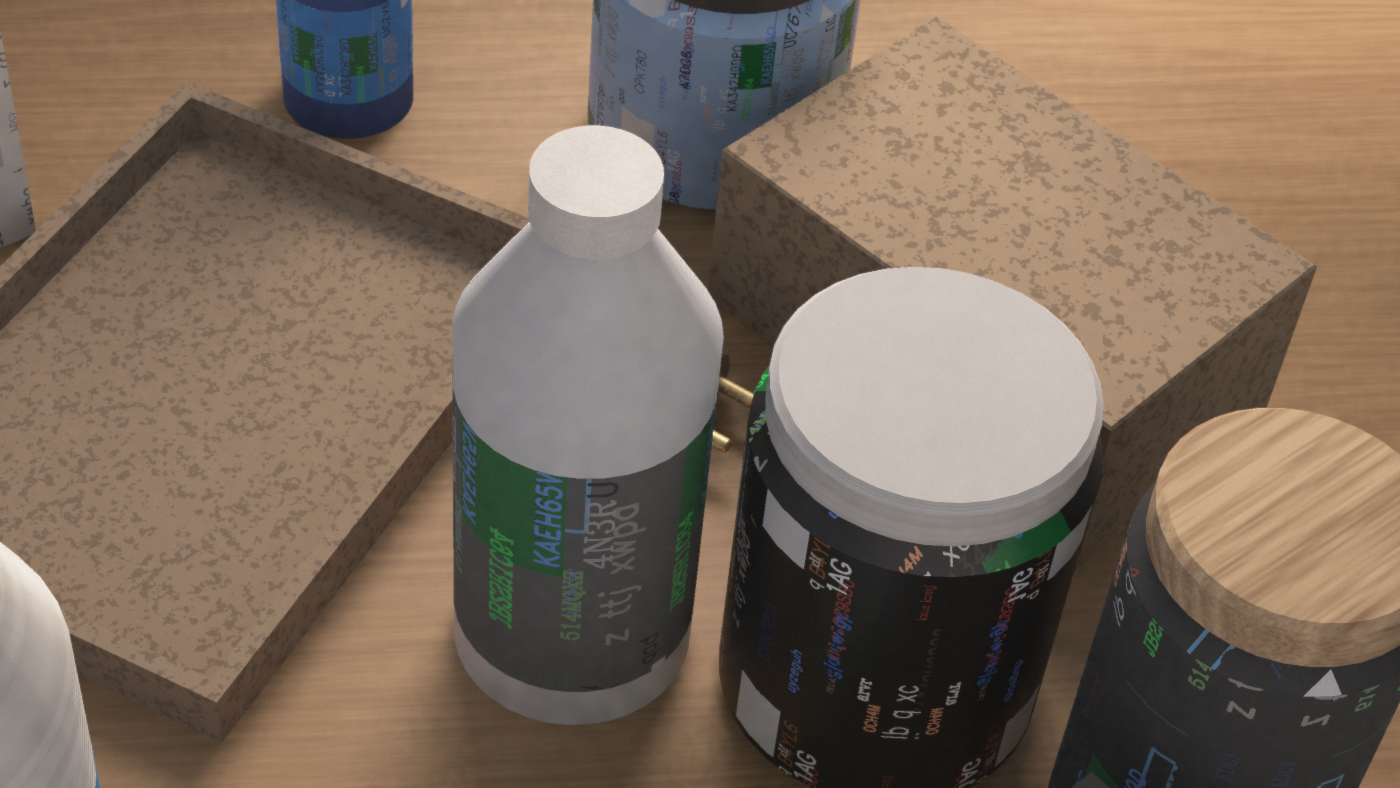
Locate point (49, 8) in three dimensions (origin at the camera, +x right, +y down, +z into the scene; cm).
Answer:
(-21.9, -13.0, 83.3)

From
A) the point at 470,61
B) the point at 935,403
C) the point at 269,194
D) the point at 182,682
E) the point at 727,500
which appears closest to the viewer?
the point at 935,403

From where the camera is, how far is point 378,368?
730mm

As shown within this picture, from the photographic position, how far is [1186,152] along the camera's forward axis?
82.5 centimetres

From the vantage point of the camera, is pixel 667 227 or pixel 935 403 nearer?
pixel 935 403

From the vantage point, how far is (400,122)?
807mm

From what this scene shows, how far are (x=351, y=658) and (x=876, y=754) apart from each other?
0.145 meters

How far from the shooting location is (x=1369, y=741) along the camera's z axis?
56.3 centimetres

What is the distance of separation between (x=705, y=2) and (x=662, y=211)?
0.085m

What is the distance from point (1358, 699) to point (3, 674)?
29.2 centimetres

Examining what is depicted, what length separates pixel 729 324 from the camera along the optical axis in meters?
0.756

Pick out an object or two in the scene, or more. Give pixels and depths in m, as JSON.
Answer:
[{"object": "jar", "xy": [907, 529], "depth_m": 0.560}, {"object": "tray", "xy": [224, 391], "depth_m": 0.719}]

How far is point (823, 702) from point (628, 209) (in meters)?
0.143

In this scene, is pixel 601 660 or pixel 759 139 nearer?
pixel 601 660

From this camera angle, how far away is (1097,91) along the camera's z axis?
2.764 feet

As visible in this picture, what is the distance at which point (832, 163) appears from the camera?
0.715 metres

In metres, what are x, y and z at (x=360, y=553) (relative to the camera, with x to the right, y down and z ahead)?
(-0.094, 0.044, 0.682)

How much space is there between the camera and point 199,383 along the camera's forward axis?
721 millimetres
